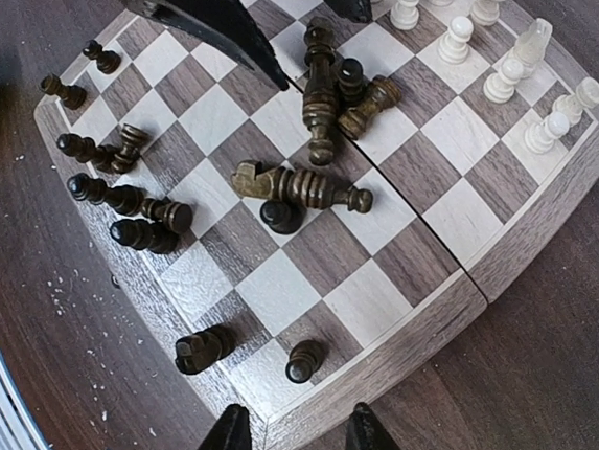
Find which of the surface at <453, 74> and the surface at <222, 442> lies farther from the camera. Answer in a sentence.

The more distant is the surface at <453, 74>.

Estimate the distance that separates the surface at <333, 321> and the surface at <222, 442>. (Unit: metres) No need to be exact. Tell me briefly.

About 0.10 m.

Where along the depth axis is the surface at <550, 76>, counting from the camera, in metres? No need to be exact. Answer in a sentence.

The depth is 0.15 m.

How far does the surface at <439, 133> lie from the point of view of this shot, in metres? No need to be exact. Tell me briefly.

Around 0.16 m.

